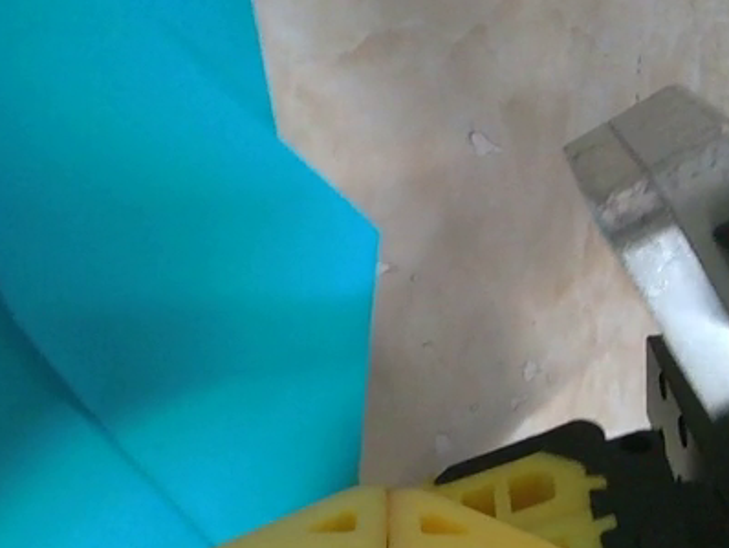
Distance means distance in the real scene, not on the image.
1. How far is it from pixel (652, 345) over to pixel (614, 314)?
~10.4 centimeters
2. Is the camera more than 7 centimeters away from pixel (178, 530)?
Yes
3. From this vantage point, how far off is pixel (652, 345)?
~16.6 centimeters
4. Say which is more distant from the camera: pixel (614, 314) or pixel (165, 523).
Pixel (614, 314)
5. Which is nearest the camera out of pixel (290, 431) and pixel (30, 343)?
Pixel (30, 343)
6. depth from camera for pixel (385, 61)
~15.7 centimeters
7. Taking depth into account, what's the distance between pixel (30, 343) and pixel (165, 523)?
~3.9 centimeters
8. If you stretched a string from pixel (385, 61) straight to pixel (178, 530), how long would it be?
~10.3 centimeters
